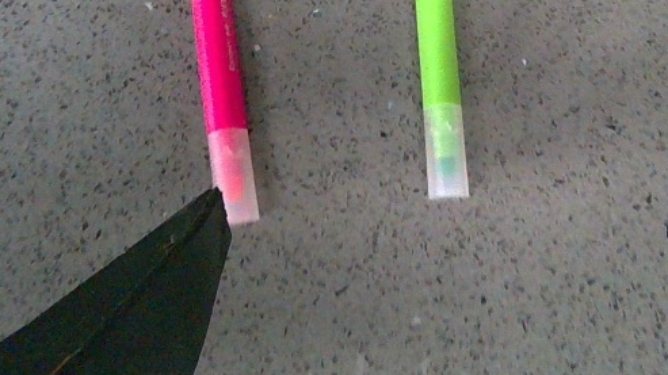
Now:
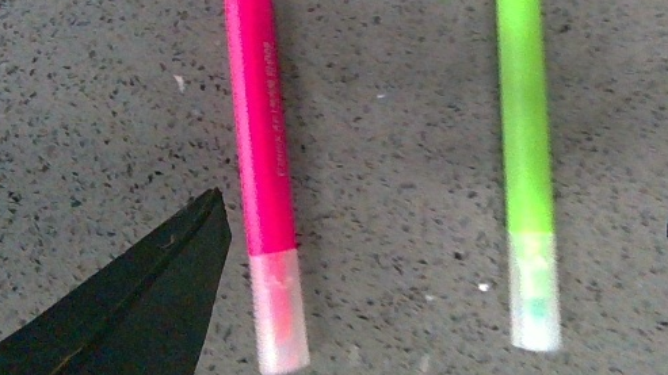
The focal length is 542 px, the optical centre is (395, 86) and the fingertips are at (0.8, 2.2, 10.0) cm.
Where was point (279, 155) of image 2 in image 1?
[231, 52]
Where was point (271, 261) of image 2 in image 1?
[225, 135]
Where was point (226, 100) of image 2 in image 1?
[187, 20]
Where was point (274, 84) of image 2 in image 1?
[226, 0]
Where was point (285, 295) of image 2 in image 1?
[237, 164]
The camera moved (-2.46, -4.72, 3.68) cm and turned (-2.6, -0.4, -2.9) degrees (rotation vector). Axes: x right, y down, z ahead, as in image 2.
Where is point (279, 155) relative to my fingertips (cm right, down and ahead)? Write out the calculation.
Same point in image 1: (231, 52)
Lens distortion: small
Corrected for the turn = (231, 52) rotated by (2.6, 0.4, 2.9) degrees = (237, 19)
Parallax in y = 19 - 155 = -136 px
Pixels from centre = 19 - 86 = -67 px
Depth = (focal length * move down - pixels from centre * move ahead) / parallax = (542 * (-4.72) - (-67) * 3.68) / (-136) = (-2558.24 - (-246.56)) / (-136) = -2311.68 / (-136) = 17.0 cm
Right of the camera = (x - centre x) * depth / focal length = (279 - 395) * 17.0 / 542 = -3.6 cm
Down from the camera = (y - centre y) * depth / focal length = (155 - 86) * 17.0 / 542 = 2.2 cm
From the fingertips = (right, down, depth) - fingertips = (-3.6, 2.2, 17.0) - (0.8, 2.2, 10.0) = (-4.4, 0.0, 7.0) cm
Would closing now pinch that exact spot? no
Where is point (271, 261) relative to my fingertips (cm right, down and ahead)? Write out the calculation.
Same point in image 1: (225, 135)
Lens distortion: small
Corrected for the turn = (225, 135) rotated by (2.6, 0.4, 2.9) degrees = (228, 102)
Parallax in y = 102 - 261 = -159 px
Pixels from centre = 102 - 86 = 16 px
Depth = (focal length * move down - pixels from centre * move ahead) / parallax = (542 * (-4.72) - 16 * 3.68) / (-159) = (-2558.24 - 58.88) / (-159) = -2617.12 / (-159) = 16.5 cm
Right of the camera = (x - centre x) * depth / focal length = (271 - 395) * 16.5 / 542 = -3.8 cm
Down from the camera = (y - centre y) * depth / focal length = (261 - 86) * 16.5 / 542 = 5.3 cm
From the fingertips = (right, down, depth) - fingertips = (-3.8, 5.3, 16.5) - (0.8, 2.2, 10.0) = (-4.6, 3.1, 6.5) cm
Would closing now pinch that exact spot? no
